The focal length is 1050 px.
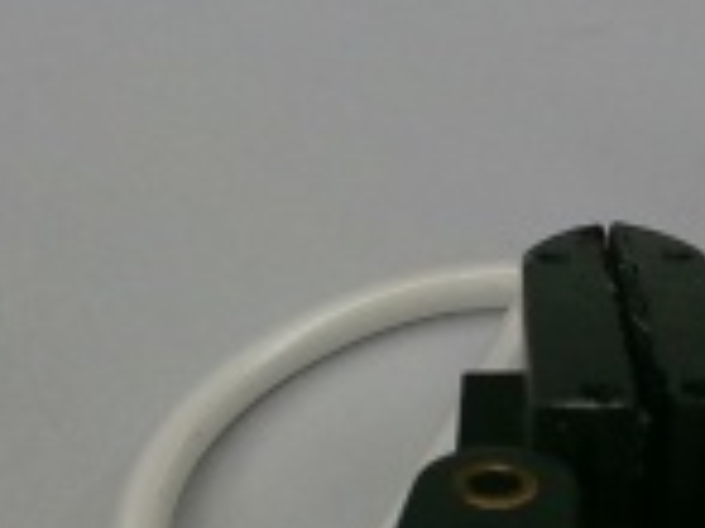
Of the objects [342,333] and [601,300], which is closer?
[601,300]

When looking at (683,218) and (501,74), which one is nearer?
(683,218)

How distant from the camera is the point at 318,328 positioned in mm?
153

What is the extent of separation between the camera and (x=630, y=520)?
0.249 feet

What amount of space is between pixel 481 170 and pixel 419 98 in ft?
0.073

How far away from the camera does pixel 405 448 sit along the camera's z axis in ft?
0.462

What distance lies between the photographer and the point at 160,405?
0.155 metres

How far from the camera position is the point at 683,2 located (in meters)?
0.193

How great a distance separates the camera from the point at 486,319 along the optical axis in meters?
0.153

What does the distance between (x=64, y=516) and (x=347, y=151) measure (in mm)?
74

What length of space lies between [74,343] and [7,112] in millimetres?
60

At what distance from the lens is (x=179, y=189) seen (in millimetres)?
183

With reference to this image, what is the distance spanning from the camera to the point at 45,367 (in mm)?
163

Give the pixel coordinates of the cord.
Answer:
(223, 396)

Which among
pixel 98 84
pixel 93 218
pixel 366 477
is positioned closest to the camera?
pixel 366 477

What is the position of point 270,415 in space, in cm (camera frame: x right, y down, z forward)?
(-1.1, 2.1, 14.9)

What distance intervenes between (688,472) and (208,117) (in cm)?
13.7

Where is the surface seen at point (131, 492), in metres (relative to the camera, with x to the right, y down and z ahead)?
(-0.028, 0.030, 0.144)
